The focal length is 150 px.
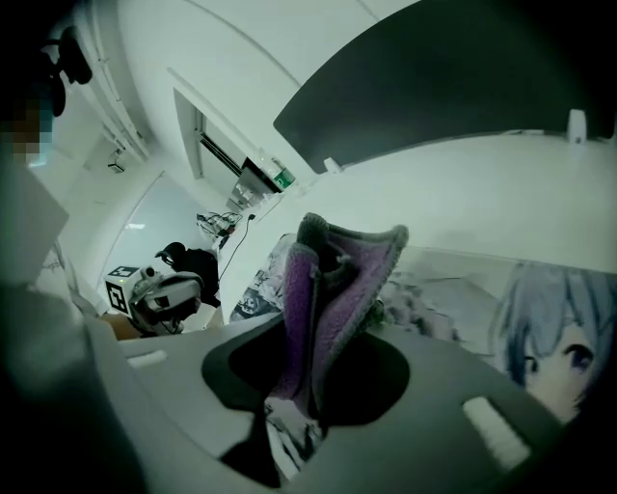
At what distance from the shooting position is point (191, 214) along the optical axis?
7.253 feet

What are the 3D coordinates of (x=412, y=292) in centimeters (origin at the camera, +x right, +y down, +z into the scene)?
(10.6, 5.3, 12.7)

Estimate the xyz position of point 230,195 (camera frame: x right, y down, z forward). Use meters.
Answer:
(-1.266, -0.755, 2.178)

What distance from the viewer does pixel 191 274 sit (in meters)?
0.215

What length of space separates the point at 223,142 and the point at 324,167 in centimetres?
126.5

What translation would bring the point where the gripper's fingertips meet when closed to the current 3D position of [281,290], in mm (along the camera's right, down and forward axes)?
(-46, 44, 169)

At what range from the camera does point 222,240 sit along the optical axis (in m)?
1.241

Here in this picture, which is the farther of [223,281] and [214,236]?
[214,236]

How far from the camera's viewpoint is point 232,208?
203.6 centimetres

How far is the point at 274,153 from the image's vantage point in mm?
687

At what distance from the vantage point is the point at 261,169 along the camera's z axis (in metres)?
0.817

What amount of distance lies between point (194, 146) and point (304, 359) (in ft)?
7.060

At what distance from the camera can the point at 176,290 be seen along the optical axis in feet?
0.583

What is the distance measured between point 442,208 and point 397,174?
0.135 meters

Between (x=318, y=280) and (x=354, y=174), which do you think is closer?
(x=318, y=280)

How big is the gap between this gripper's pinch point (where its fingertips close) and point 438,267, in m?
0.144

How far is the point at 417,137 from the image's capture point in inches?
8.74

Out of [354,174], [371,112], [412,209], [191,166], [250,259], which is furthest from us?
[191,166]

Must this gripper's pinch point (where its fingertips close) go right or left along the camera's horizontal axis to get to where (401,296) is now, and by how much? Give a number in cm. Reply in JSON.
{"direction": "right", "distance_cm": 10.4}

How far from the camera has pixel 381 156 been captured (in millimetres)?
326

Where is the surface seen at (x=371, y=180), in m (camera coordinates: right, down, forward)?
(0.140, -0.133, 0.293)

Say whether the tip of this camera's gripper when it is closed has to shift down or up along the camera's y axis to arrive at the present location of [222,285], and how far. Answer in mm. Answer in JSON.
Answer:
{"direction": "down", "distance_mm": 136}

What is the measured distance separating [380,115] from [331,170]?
0.746 ft

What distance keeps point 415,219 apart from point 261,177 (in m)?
0.848

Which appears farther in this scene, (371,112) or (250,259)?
(250,259)

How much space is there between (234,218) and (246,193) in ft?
2.721

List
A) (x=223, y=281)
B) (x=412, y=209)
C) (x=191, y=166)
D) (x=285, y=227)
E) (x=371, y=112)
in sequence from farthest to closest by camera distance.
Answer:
(x=191, y=166), (x=223, y=281), (x=285, y=227), (x=371, y=112), (x=412, y=209)
